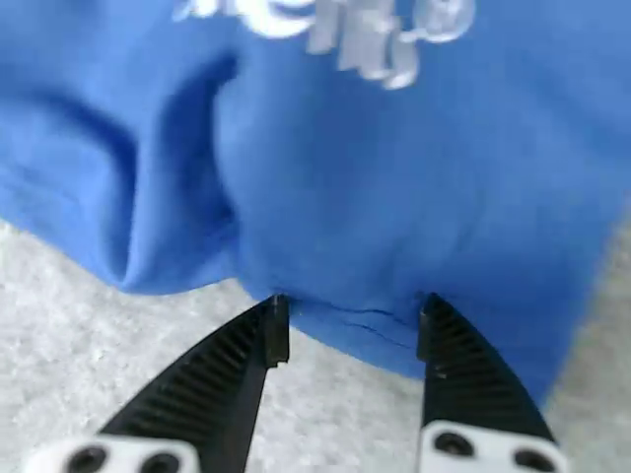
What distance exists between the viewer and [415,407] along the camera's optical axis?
14.0 cm

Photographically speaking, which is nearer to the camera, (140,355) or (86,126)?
(86,126)

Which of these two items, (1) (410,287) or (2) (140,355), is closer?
(1) (410,287)

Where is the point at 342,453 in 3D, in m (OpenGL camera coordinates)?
(0.012, -0.071, -0.145)

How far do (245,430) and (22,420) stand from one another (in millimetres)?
105

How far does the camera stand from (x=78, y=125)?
0.121 meters

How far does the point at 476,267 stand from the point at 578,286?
0.093 feet

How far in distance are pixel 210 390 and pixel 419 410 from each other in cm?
7.7

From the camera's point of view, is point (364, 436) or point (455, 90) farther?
point (364, 436)

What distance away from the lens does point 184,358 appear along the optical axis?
0.099 metres

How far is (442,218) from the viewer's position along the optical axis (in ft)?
0.396

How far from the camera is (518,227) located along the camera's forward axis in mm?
120

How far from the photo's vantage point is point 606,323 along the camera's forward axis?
0.426ft

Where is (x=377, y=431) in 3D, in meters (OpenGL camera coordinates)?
(0.023, -0.063, -0.143)

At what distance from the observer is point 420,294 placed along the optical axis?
12.6cm

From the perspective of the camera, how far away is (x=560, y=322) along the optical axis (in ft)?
0.412

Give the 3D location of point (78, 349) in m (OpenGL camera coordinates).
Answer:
(-0.075, -0.039, -0.148)

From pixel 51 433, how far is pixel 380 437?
0.367 ft

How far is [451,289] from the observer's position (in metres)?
0.125

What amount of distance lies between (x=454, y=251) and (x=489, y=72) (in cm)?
4.7

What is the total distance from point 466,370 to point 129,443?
66 mm
